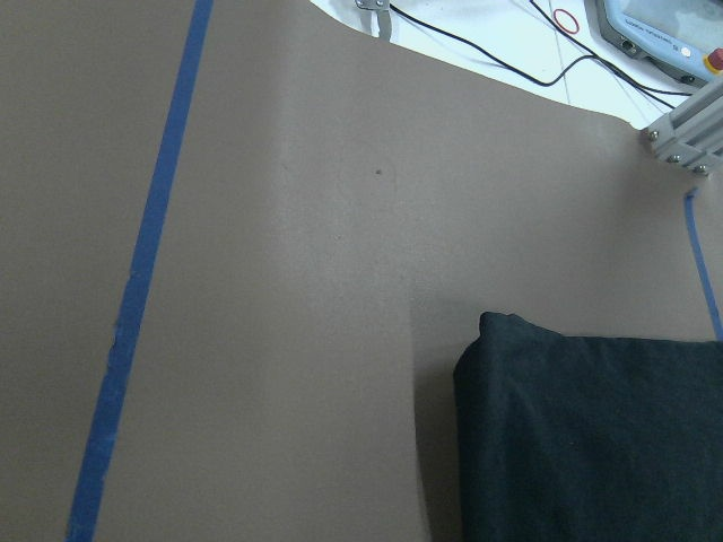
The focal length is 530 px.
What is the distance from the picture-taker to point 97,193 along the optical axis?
255mm

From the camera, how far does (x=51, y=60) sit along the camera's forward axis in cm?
27.4

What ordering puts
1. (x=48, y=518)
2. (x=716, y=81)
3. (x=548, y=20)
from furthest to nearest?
(x=548, y=20) > (x=716, y=81) > (x=48, y=518)

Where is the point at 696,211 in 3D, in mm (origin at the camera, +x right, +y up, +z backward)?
(280, 52, -439)

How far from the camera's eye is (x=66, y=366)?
221 mm

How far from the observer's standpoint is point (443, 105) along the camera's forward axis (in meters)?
0.374

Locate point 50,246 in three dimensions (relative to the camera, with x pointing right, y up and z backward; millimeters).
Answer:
(-141, 12, -237)

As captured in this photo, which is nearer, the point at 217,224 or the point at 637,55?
the point at 217,224

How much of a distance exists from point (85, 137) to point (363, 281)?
0.526 ft

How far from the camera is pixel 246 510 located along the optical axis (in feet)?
0.738

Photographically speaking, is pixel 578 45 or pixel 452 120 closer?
pixel 452 120

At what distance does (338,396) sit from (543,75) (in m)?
0.523

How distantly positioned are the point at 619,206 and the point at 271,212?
0.898ft

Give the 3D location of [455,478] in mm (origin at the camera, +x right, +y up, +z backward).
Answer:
(48, -104, -267)

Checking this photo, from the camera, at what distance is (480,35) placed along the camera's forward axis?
60.9 cm

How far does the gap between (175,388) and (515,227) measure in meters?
0.236

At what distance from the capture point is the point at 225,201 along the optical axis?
0.916 feet

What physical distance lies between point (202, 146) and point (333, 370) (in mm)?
141

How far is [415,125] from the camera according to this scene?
1.165 ft

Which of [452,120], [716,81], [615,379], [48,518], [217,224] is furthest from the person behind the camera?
[716,81]

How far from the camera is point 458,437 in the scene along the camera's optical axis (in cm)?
27.6

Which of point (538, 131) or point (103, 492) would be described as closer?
point (103, 492)

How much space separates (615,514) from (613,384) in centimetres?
7.7
